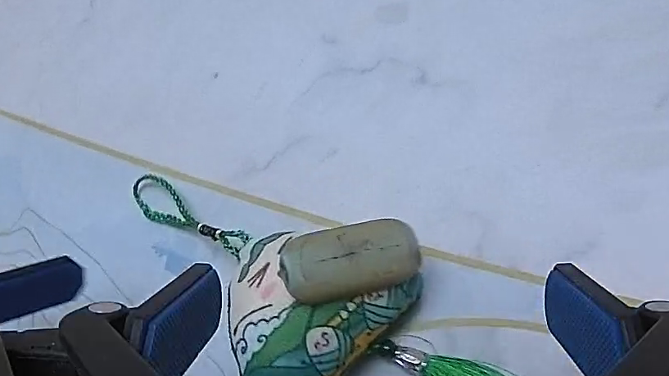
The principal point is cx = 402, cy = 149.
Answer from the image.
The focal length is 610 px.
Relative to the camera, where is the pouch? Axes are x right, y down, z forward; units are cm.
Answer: (-2.3, 7.4, 20.7)
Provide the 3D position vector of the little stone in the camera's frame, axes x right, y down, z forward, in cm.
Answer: (-1.2, 4.5, 20.7)
